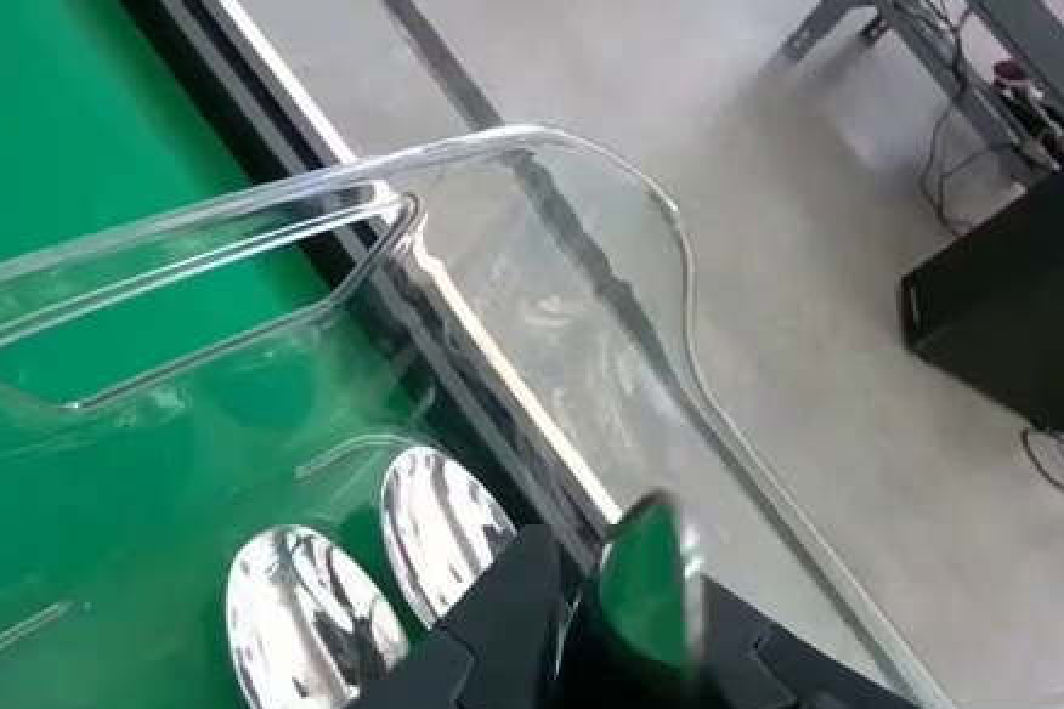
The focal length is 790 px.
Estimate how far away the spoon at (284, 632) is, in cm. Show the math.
Physical span ≈ 3.6 cm
Opposite edges: (236, 672), (363, 570)
Span in the image = sqrt((363 - 236)^2 + (672 - 570)^2) = 163 px
Distance = focal length * physical span / span in the image = 790 * 3.6 / 163 = 17.4 cm
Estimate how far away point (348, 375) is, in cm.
23.5
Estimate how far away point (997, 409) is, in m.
2.145
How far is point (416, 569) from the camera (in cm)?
20.0
